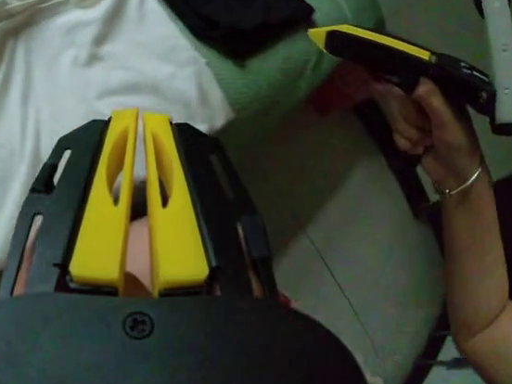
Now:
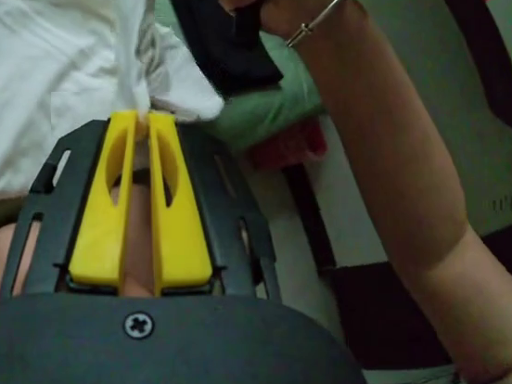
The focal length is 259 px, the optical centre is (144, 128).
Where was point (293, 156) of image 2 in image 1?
[358, 92]
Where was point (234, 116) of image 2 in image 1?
[260, 82]
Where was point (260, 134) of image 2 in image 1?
[304, 89]
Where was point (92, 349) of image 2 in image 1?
on the gripper
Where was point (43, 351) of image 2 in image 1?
on the gripper
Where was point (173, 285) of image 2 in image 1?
on the gripper
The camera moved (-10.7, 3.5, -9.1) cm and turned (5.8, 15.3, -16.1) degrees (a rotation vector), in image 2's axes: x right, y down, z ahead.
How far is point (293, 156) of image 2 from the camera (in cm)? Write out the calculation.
In image 1: (358, 92)
Lens distortion: too large to triangulate
Depth ≈ 117.7 cm
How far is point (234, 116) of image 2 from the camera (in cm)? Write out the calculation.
In image 1: (260, 82)
Lens distortion: too large to triangulate
Depth ≈ 56.3 cm
